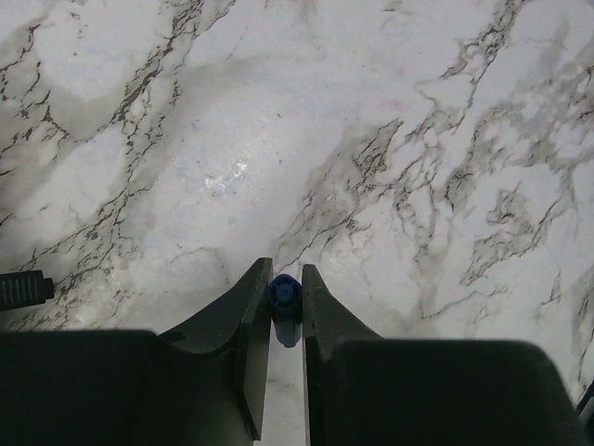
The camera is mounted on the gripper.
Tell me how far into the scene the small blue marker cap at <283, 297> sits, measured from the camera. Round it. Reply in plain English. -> Around 13 centimetres.
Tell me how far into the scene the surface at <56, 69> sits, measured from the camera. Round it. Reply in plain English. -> Around 16 centimetres.
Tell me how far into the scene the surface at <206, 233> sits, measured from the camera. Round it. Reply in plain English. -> Around 17 centimetres.
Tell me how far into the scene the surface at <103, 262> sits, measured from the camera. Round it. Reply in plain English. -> Around 16 centimetres.
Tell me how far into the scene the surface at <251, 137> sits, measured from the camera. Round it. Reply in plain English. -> Around 18 centimetres.
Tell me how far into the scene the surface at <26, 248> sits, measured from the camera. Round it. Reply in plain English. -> Around 15 centimetres.
